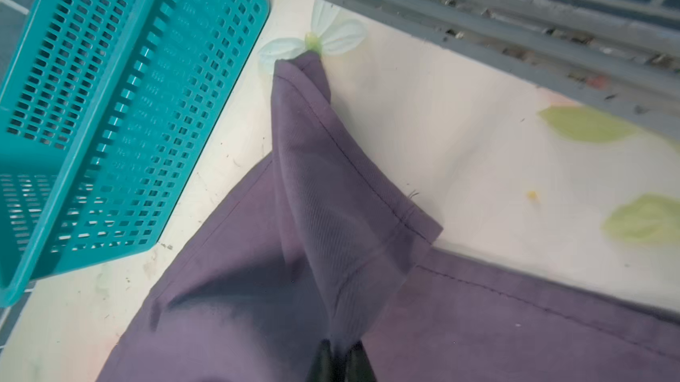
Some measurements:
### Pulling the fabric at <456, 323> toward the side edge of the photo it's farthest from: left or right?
left

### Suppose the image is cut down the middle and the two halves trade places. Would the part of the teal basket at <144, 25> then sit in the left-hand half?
no

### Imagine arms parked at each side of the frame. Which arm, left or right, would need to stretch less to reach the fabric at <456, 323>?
right

